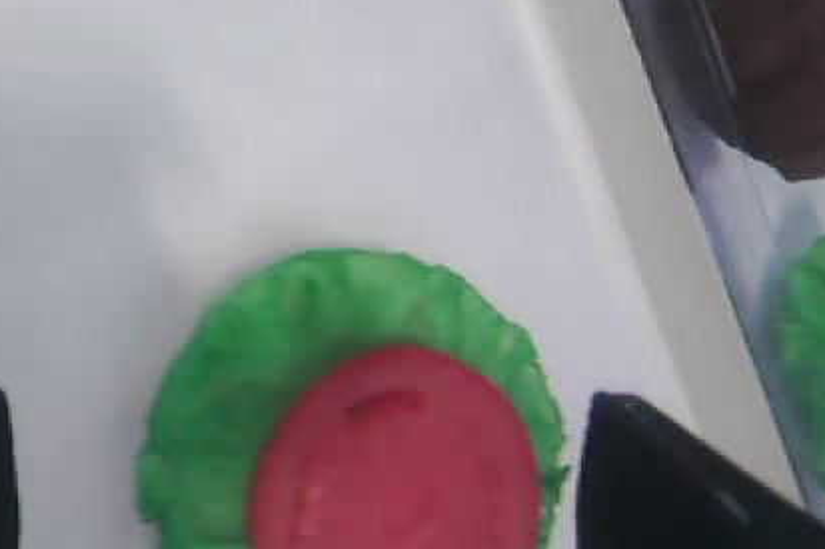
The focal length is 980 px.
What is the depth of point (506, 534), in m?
0.223
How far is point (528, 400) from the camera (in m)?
0.272
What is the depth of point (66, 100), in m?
0.250
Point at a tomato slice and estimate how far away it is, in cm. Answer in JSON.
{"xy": [398, 486], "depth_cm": 21.5}
